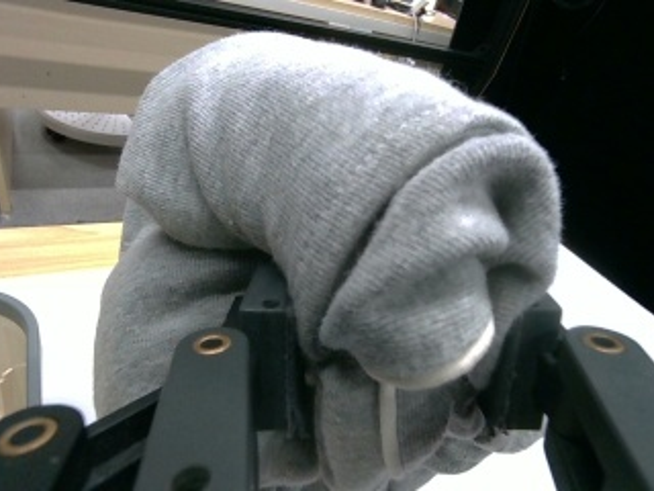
Point (x=368, y=111) or point (x=583, y=31): which one is nearer the camera? Reply in plain English. That would be point (x=368, y=111).
Depth to point (x=364, y=43), please. Reply in plain English. Estimated at 1267 millimetres.
Is the camera more than 40 millimetres away from point (x=567, y=438)? True or false? true
Figure out the depth difference between point (x=66, y=179) and the closer point (x=35, y=33)
Reply in plain English. Depth difference is 404 millimetres.
Estimate how far from the lens point (x=581, y=289) is. Reply in plain English. 546 millimetres or so.
Please compute the straight-line distance between point (x=364, y=43) and point (x=66, y=179). Reply in plain English. ~1075 millimetres
